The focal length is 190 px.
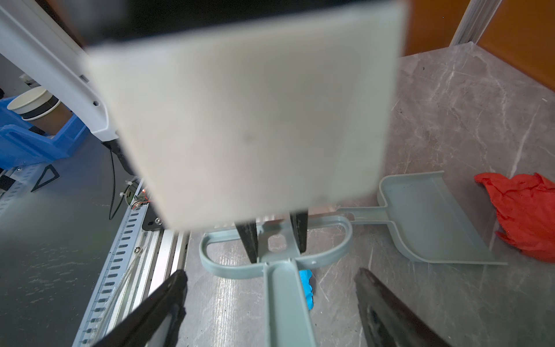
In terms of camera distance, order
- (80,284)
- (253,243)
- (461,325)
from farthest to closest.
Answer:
1. (80,284)
2. (461,325)
3. (253,243)

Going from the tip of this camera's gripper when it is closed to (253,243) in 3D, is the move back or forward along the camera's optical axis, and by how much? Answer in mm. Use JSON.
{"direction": "forward", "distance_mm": 26}

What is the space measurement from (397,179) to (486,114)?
237mm

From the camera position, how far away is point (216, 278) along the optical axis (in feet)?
0.936

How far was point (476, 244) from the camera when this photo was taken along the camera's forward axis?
253 mm

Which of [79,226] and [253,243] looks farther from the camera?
[79,226]

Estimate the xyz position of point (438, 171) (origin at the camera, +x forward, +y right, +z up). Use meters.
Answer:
(0.310, 0.266, -0.007)

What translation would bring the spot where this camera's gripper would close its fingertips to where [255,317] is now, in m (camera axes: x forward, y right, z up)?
(0.155, -0.018, -0.129)

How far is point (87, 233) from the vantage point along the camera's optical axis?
0.372 meters

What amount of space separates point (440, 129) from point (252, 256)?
1.415 feet

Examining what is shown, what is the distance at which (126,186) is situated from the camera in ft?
1.389

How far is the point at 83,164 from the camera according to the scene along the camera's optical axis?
49.6 cm

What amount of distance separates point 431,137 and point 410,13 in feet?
1.118

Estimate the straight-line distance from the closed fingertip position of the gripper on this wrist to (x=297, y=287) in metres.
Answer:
0.015

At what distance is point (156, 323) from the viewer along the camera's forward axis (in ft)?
0.234

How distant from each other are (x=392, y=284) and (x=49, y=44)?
1.560 ft

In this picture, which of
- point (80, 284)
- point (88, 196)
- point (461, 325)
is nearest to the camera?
point (461, 325)

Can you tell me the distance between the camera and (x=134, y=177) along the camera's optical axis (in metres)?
0.436

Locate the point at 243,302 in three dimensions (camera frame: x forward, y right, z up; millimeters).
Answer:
(261, -36, -170)

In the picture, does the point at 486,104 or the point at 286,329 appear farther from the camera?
the point at 486,104

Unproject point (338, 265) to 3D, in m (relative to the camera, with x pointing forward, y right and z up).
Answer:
(0.267, 0.093, -0.127)

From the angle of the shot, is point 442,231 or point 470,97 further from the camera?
point 470,97

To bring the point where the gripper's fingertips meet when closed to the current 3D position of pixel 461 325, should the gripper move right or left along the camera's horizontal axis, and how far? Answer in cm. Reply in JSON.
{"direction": "right", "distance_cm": 21.0}

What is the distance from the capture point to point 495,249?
247mm

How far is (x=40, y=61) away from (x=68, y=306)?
0.327 metres

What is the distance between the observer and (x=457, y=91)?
1.366 ft

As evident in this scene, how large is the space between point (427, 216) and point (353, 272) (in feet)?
0.445
